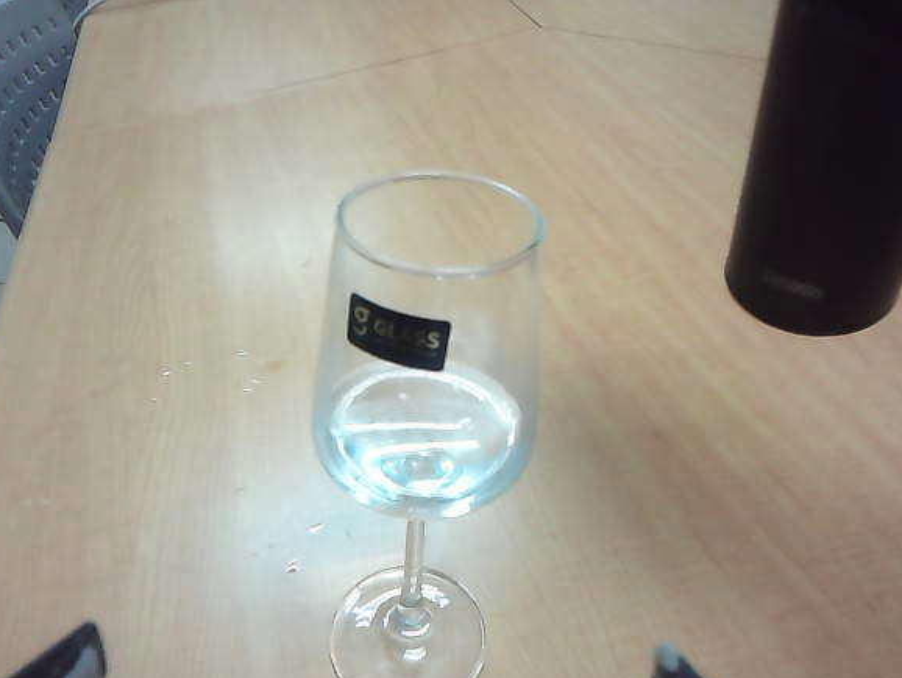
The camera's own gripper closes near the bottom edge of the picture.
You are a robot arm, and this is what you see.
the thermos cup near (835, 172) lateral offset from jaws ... right: 12.5 cm
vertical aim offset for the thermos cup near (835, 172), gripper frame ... up: 2.9 cm
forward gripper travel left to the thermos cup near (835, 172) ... 15.2 cm
